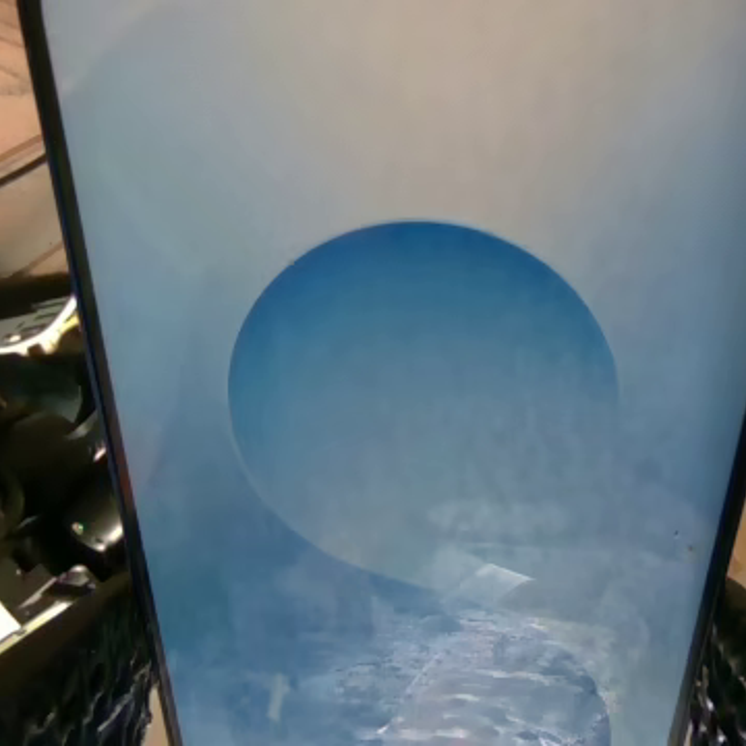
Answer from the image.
How big is the gap between the gripper tips and the phone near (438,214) (mm)? Number only.
56
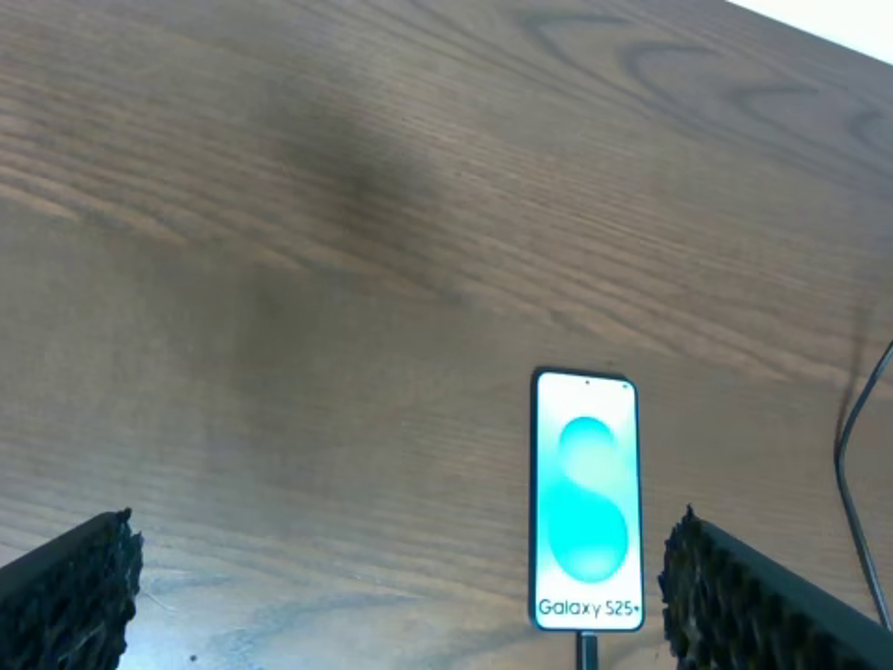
How big is the gap between the gripper tips and the phone (mm)? Number only.
317
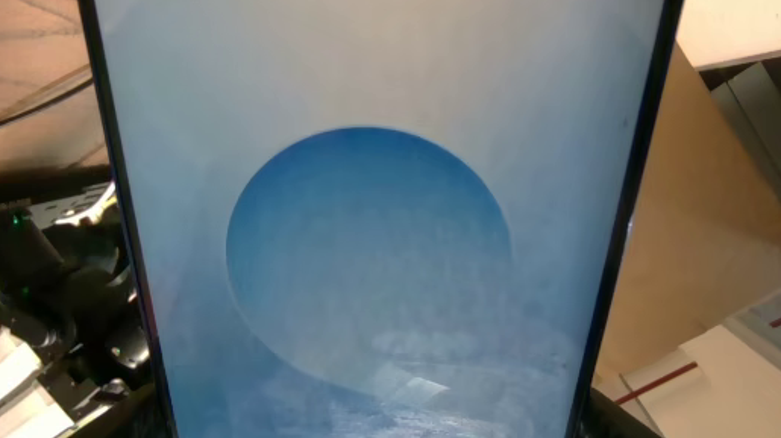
How big is the gap between the gripper tips and the phone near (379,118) (mm)? Number only.
57
